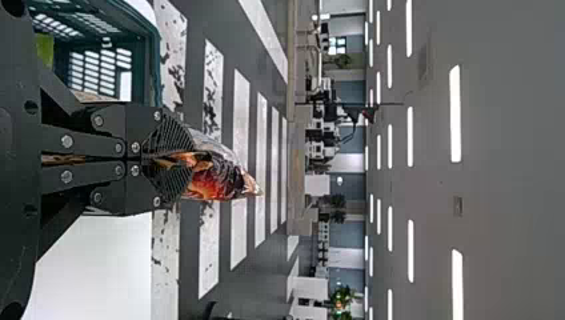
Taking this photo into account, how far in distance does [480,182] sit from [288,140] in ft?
13.65

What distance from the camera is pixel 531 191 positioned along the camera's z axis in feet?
7.68

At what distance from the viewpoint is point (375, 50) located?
450.88 inches

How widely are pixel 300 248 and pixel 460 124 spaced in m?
6.39

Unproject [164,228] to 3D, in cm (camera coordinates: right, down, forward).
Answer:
(-80.5, 47.8, 196.3)

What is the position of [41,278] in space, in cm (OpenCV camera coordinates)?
(-33.6, 16.7, 40.0)

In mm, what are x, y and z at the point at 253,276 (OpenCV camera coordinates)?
(-403, 1655, 4040)

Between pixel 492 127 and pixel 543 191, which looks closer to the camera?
pixel 543 191

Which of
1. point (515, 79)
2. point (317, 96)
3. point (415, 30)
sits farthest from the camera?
point (317, 96)

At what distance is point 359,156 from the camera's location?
46.800ft

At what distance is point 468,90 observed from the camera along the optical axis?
349.3cm

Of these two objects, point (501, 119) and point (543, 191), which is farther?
point (501, 119)

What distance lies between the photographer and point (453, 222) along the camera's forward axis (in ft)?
12.74

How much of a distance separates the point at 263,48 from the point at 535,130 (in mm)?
3501

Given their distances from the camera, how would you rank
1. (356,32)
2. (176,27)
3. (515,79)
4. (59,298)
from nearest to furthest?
1. (59,298)
2. (176,27)
3. (515,79)
4. (356,32)

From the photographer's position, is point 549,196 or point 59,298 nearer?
point 59,298

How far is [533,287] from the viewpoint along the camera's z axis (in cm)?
230.2

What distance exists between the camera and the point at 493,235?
289.2 cm

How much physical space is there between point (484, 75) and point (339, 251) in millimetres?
12219

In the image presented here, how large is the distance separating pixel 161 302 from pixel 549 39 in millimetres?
3410

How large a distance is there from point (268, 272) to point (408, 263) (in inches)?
127.75

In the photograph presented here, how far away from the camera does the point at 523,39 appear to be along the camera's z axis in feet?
8.16

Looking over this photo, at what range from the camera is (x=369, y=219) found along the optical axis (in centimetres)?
1316.1
